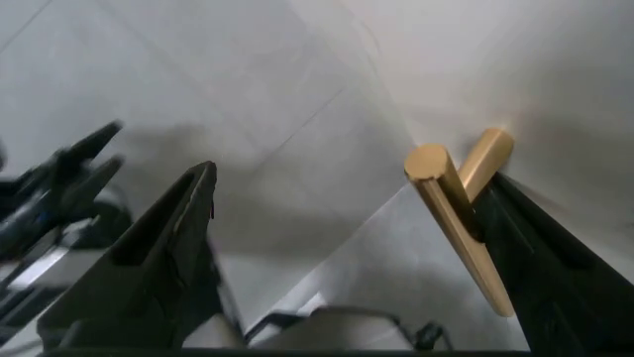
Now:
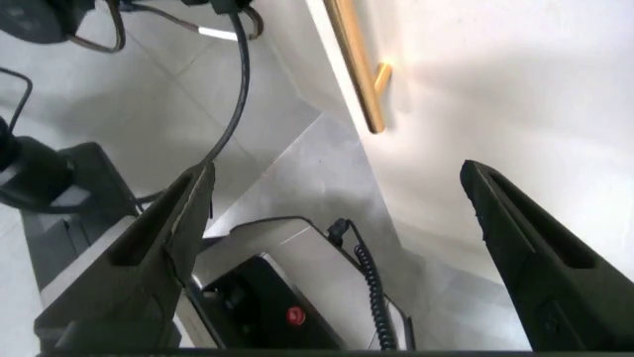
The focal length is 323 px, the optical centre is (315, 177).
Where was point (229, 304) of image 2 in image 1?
out of view
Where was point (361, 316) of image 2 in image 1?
out of view
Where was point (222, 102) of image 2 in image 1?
[318, 170]
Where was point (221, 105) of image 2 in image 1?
[317, 173]
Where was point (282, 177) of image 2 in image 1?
[372, 240]
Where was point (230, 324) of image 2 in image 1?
out of view
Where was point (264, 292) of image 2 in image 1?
out of view
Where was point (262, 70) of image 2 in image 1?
[359, 140]
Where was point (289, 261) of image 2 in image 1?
out of view
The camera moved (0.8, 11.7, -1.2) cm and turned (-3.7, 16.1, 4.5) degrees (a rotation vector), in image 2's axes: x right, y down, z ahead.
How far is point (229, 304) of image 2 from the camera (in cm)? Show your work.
Same point in image 1: out of view, so can't triangulate
Depth: about 61.0 cm
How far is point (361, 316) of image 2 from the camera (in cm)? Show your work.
Same point in image 1: out of view, so can't triangulate
Depth: about 57.3 cm
